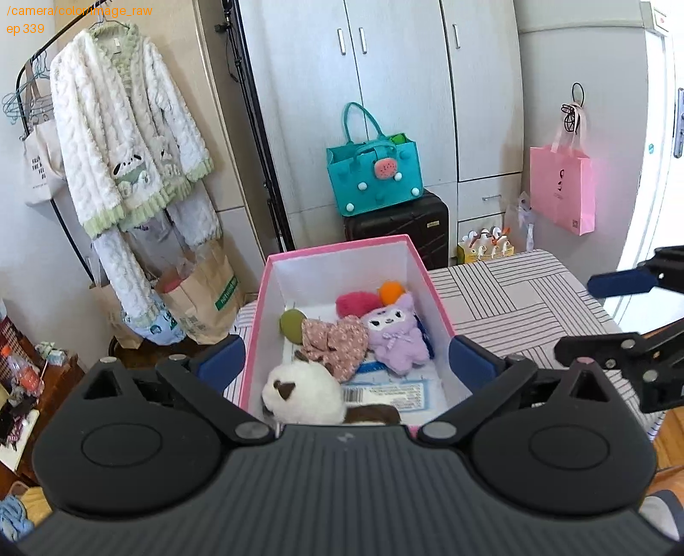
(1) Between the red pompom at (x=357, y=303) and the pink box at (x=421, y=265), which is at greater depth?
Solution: red pompom
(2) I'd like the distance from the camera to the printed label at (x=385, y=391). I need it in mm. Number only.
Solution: 341
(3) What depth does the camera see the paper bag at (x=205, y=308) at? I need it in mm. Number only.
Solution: 1080
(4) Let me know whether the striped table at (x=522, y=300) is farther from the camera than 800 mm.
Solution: nope
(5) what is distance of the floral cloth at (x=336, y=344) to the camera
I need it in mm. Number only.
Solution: 374
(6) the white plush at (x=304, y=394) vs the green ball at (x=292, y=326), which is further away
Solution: green ball
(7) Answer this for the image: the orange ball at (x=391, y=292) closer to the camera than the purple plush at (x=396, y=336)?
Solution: nope
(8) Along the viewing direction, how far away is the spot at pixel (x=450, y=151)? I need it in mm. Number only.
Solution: 1153
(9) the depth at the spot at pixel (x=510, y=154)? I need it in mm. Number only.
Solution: 1181
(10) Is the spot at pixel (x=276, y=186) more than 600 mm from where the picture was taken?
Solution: yep
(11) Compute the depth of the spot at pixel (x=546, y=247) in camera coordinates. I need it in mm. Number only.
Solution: 1168
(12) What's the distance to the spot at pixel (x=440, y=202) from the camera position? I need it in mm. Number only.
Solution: 1061
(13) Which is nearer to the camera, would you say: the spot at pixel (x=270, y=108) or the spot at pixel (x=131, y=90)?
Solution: spot at pixel (x=131, y=90)
